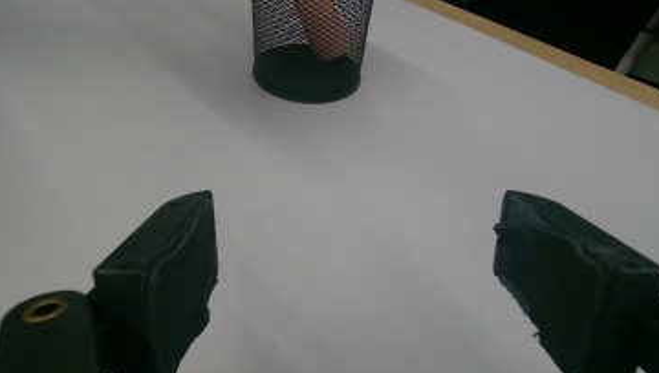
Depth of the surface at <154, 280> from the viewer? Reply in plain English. In camera coordinates, the surface at <154, 280> has a depth of 6.4 centimeters.
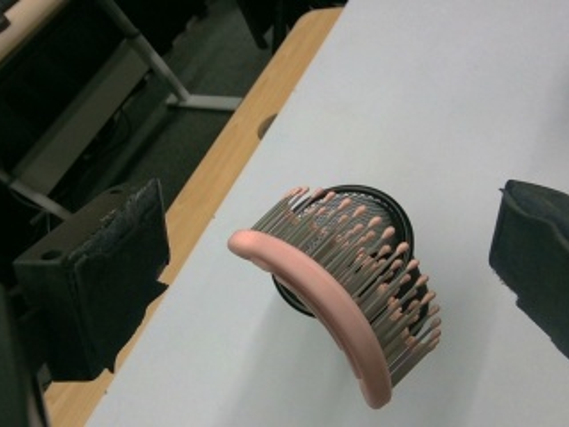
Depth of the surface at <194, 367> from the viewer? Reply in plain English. In camera coordinates, the surface at <194, 367> has a depth of 34.0 centimeters.
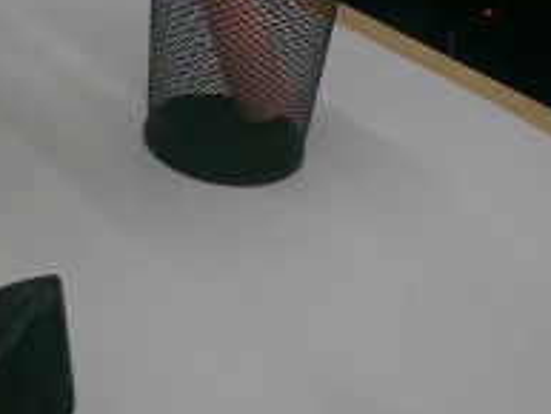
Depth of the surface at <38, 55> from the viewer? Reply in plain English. In camera coordinates, the surface at <38, 55> has a depth of 36.2 centimeters.
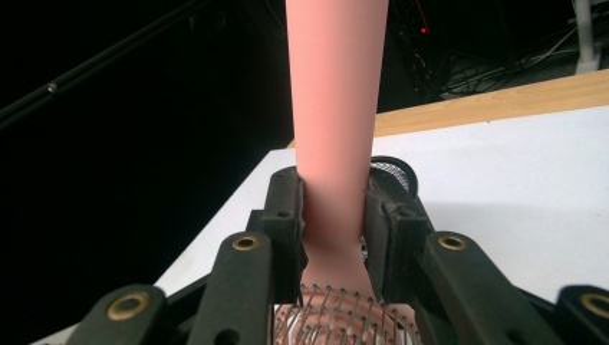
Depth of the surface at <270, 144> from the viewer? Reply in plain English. In camera coordinates, the surface at <270, 144> has a depth of 133.2 centimeters.
